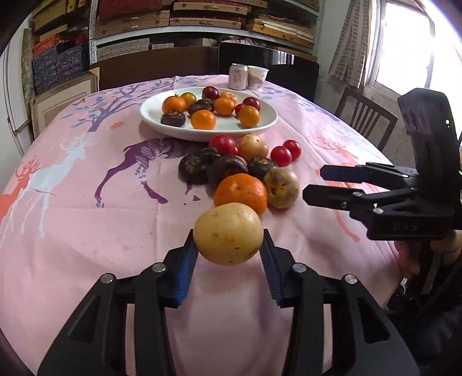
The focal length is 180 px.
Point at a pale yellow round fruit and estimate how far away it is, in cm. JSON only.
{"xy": [228, 232], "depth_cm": 9.2}
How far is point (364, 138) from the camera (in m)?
0.366
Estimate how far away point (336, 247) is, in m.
0.145
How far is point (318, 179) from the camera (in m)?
0.223
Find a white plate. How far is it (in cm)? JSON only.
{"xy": [230, 125], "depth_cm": 29.8}
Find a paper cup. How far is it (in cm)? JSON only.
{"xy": [257, 73], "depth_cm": 49.9}
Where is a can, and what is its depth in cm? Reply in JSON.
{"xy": [238, 77], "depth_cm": 49.9}
